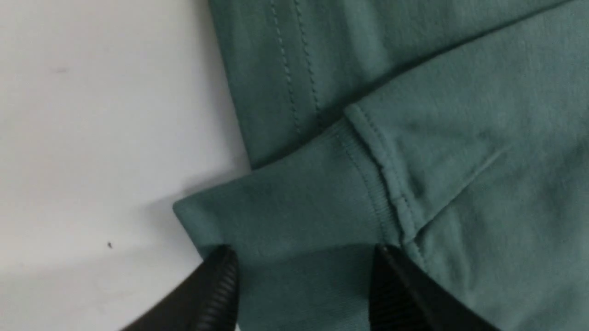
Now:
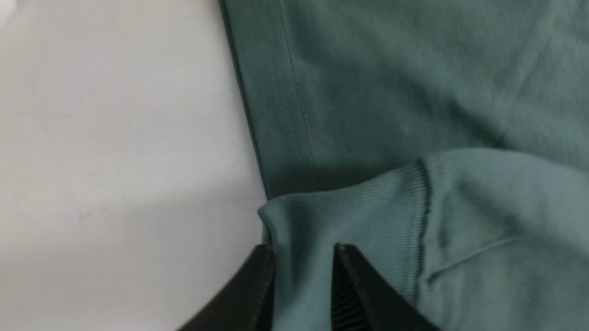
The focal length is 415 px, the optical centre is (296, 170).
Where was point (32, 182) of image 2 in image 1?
out of view
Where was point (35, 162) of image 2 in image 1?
out of view
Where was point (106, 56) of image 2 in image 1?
out of view
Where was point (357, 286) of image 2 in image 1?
on the gripper
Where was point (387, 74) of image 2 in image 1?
out of view
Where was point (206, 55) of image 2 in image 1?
out of view
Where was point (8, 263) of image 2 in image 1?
out of view
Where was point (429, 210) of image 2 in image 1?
moved
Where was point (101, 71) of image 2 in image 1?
out of view
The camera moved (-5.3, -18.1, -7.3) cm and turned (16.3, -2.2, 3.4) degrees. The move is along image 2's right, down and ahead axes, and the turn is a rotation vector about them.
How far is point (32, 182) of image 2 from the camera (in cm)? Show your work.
Match in image 1: out of view, so can't triangulate
Estimated depth ≈ 18.1 cm
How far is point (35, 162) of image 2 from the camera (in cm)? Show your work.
Match in image 1: out of view, so can't triangulate
Estimated depth ≈ 18.1 cm
